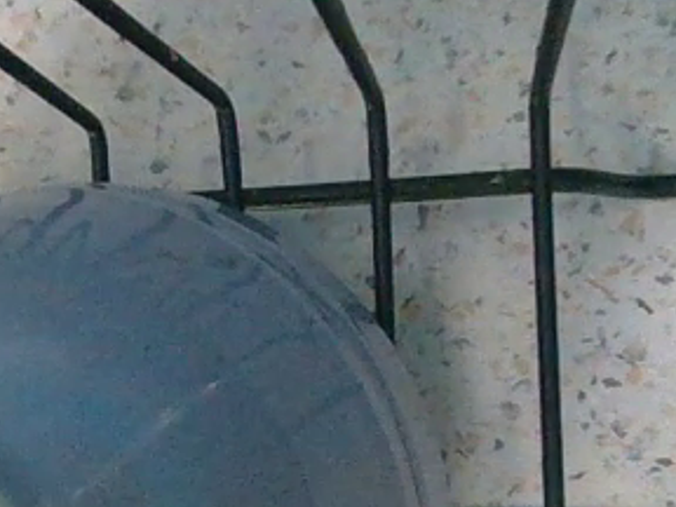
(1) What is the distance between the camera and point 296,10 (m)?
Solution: ~0.183 metres
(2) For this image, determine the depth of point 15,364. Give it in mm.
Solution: ~100 millimetres
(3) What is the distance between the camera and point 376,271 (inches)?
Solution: ~6.9 inches
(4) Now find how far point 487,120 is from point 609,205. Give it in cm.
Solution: ~2.6 centimetres
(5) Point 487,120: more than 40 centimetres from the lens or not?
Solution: No
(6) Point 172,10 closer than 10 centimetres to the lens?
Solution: No
